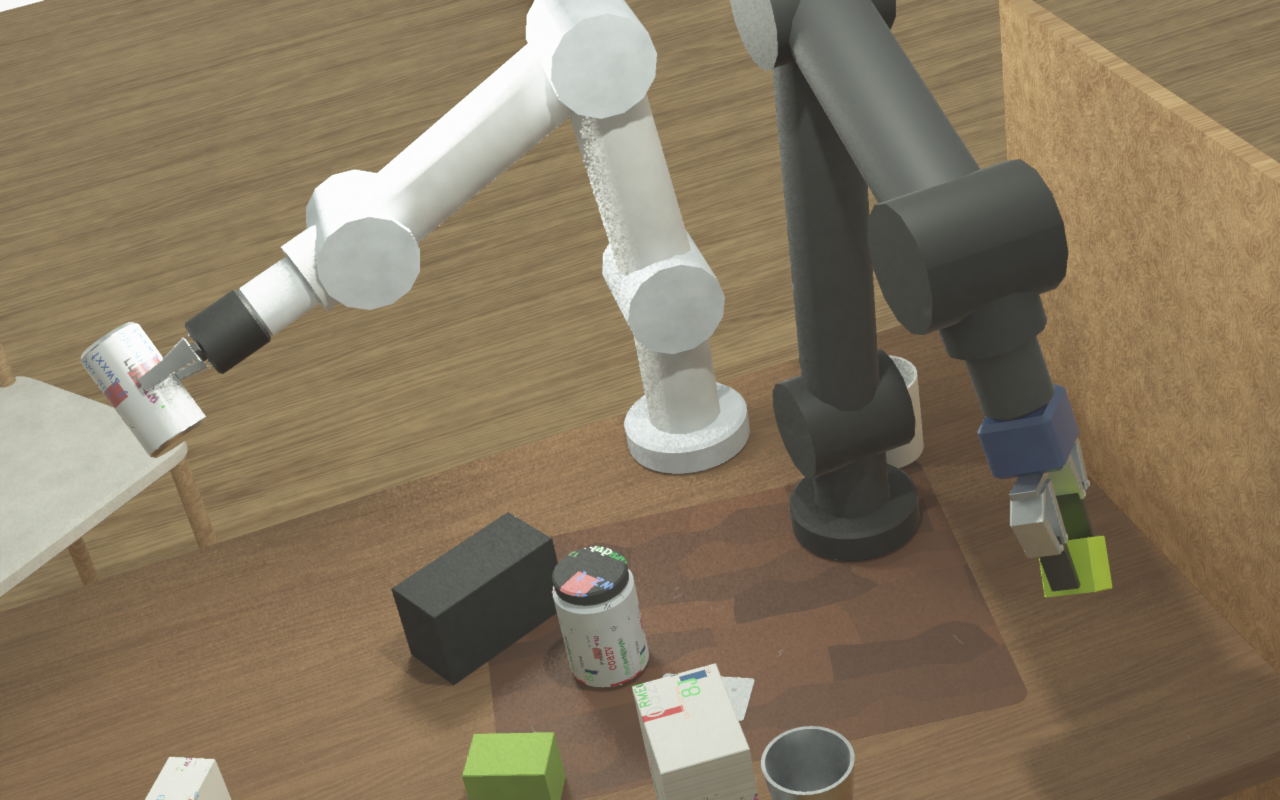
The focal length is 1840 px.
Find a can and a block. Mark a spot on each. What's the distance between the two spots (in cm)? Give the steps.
Can: at (138, 407), depth ≈ 177.1 cm
Block: at (514, 767), depth ≈ 155.4 cm
Gap in the image plane ≈ 48.3 cm
Depth gap = 177.1 - 155.4 = 21.7 cm
Total distance = √(gap in the image plane² + depth gap²) = √(48.3² + 21.7²) = 53.0 cm
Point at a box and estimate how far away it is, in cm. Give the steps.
Pixel: (478, 597)
Edge pixels: (409, 645), (554, 548)
Apparent size = √((554 - 409)² + (645 - 548)²) = 174 px
Actual size ≈ 16.6 cm
Depth = focal length · actual size / apparent size = 1840 · 16.6 / 174 = 175.5 cm
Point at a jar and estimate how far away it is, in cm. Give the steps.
Pixel: (599, 617)
Edge pixels: (584, 548), (615, 685)
Apparent size = √((615 - 584)² + (685 - 548)²) = 140 px
Actual size ≈ 13.0 cm
Depth = focal length · actual size / apparent size = 1840 · 13.0 / 140 = 170.9 cm
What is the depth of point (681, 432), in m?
1.951
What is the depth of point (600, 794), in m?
1.589
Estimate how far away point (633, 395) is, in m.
3.347
